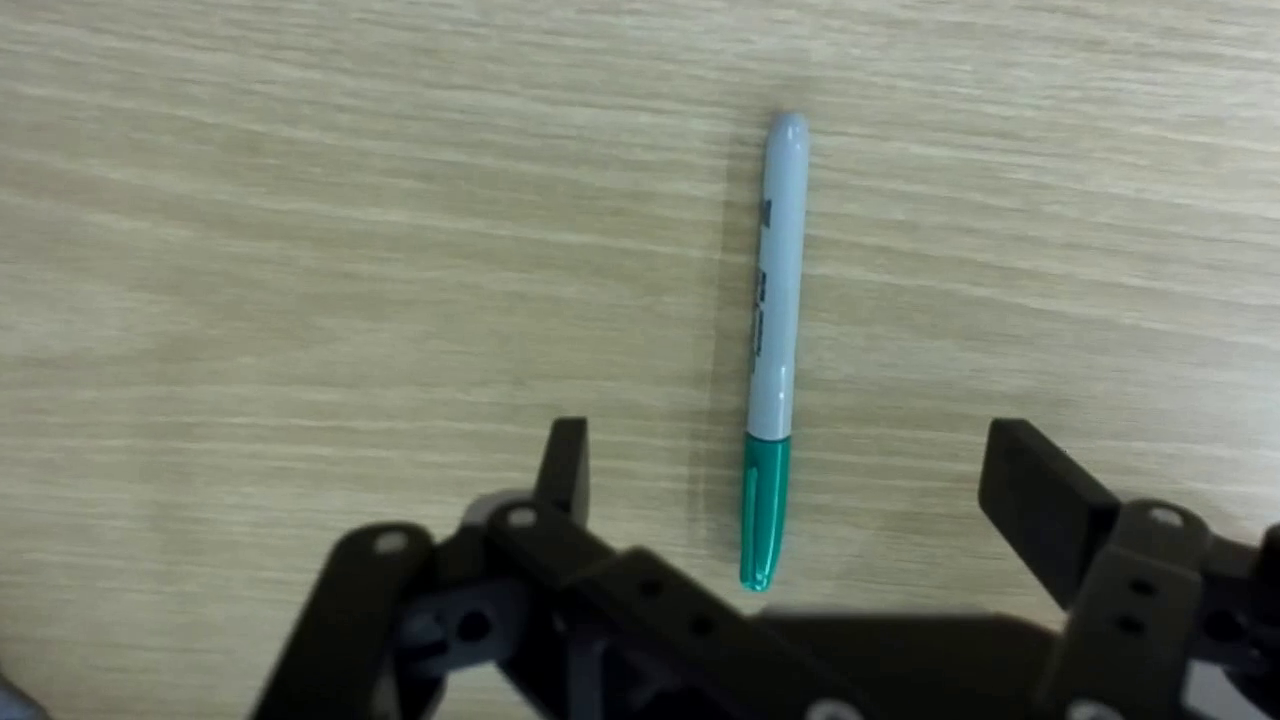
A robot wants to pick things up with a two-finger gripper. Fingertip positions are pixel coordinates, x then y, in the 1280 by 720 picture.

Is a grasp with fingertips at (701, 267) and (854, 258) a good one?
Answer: Yes

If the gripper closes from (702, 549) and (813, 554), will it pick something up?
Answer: No

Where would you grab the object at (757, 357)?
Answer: [[708, 372], [831, 372]]

